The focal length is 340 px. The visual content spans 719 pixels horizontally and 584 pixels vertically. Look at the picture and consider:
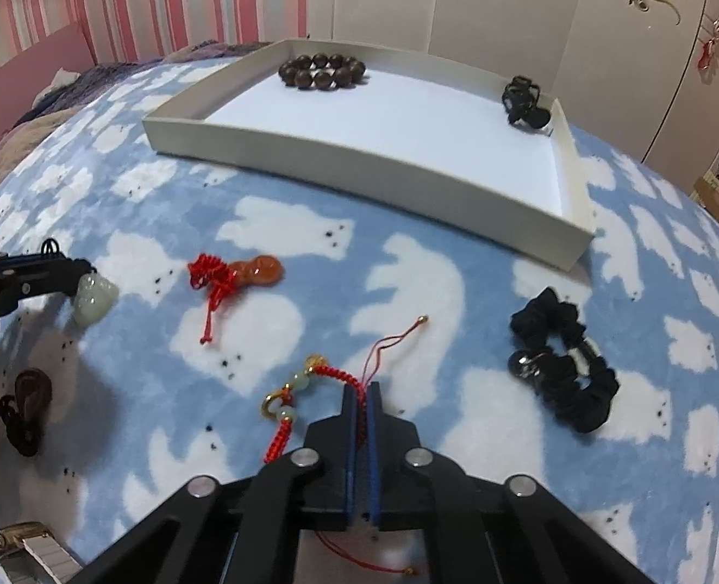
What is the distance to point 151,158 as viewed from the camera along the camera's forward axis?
22.3 centimetres

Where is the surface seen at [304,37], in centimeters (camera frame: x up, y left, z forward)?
(131.2, 28.1, 133.4)

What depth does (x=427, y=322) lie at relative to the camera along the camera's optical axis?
6.00 inches

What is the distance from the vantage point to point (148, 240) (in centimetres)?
17.2

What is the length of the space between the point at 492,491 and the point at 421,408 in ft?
0.212

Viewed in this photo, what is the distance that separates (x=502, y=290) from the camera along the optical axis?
0.544ft

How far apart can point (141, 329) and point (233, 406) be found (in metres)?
0.066

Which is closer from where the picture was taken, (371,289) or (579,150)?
(371,289)

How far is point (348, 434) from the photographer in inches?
3.45

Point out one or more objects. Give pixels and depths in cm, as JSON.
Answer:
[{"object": "bead charm", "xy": [298, 381], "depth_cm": 12.9}, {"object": "orange pendant", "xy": [255, 271], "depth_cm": 15.7}, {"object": "black scrunchie", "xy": [565, 358], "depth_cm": 12.2}]

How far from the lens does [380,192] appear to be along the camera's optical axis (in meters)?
0.187

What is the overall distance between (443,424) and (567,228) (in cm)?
12.0

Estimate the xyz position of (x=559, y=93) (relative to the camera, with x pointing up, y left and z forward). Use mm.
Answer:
(618, -613, 760)

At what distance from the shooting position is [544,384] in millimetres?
126

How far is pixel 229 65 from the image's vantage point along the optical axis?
0.261m

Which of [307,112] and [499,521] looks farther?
[307,112]

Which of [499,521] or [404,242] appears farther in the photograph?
[404,242]

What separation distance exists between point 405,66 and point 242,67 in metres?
0.178
